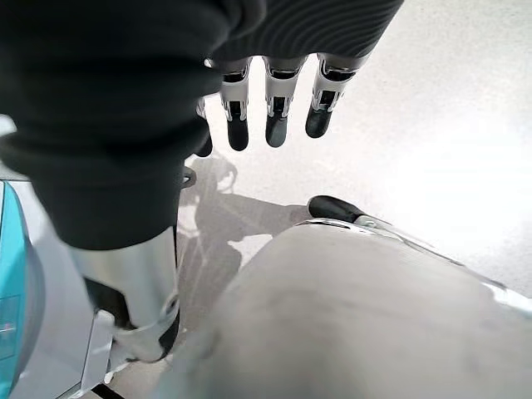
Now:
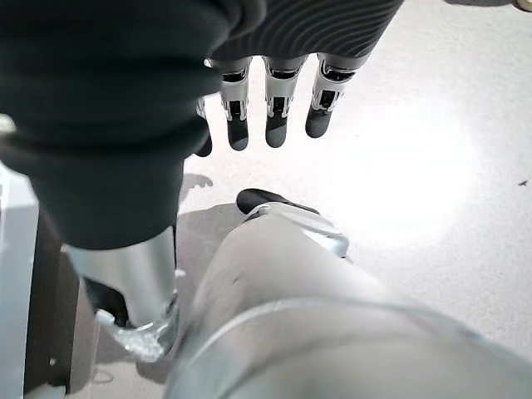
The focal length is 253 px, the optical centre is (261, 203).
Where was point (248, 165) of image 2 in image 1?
[327, 174]
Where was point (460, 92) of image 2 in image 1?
out of view
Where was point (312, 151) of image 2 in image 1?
[400, 168]
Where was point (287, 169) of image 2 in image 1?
[368, 182]
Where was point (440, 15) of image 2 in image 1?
out of view
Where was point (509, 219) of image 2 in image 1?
out of view
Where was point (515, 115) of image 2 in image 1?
out of view
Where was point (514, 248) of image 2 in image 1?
out of view
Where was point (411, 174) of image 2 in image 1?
[513, 206]
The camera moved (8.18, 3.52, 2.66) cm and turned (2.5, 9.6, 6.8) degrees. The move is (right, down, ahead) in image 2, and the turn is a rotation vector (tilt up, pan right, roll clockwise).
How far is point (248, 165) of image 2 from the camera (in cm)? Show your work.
Match in image 1: (327, 174)
Lens distortion: small
With the camera's turn undone = (327, 174) rotated by (-2.5, -9.6, -6.8) degrees = (280, 181)
Parallax in x = 280 − 248 = 32 px
Pixels from centre = 280 − 261 = 19 px
Depth = (focal length × move right − pixels from centre × move ahead) / parallax = (253 × 8.18 − 19 × 2.66) / 32 = (2069.54 − 50.54) / 32 = 2019 / 32 = 63.1 cm
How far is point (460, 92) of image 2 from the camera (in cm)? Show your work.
Match in image 1: out of view, so can't triangulate
Estimated depth ≈ 49.7 cm
